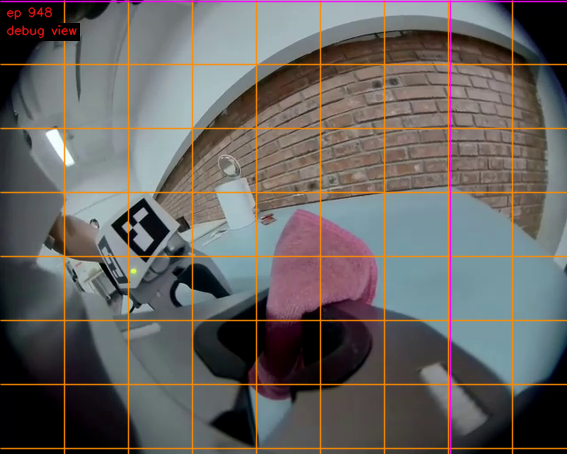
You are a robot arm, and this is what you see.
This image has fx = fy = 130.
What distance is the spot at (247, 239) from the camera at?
44.2 cm
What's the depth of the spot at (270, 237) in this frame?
40.4 cm
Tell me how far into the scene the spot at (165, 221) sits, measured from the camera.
12.7 cm
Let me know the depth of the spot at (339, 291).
7.4 cm
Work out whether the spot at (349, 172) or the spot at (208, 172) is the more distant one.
The spot at (208, 172)
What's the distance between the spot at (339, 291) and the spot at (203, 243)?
63.3 cm
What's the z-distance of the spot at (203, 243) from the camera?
55.5 cm
